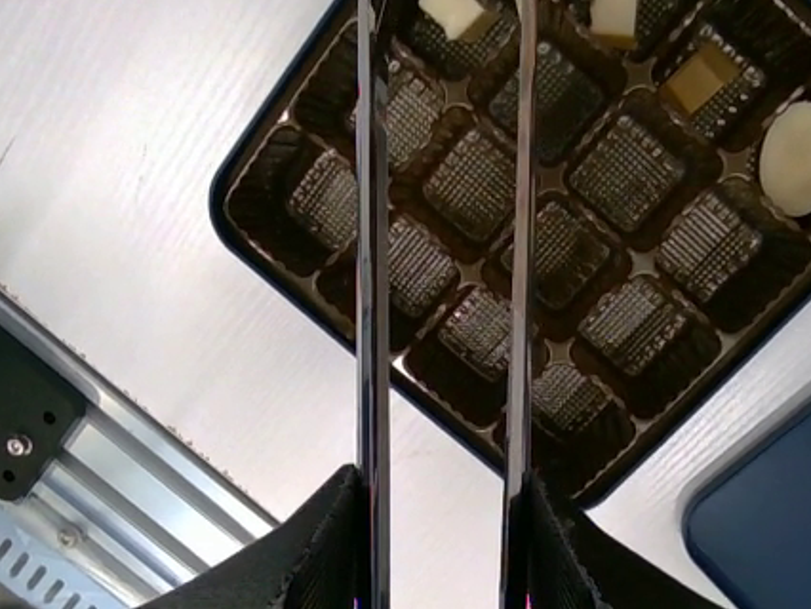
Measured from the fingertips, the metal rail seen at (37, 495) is 30.0cm away.
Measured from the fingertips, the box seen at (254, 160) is 16.7cm away.
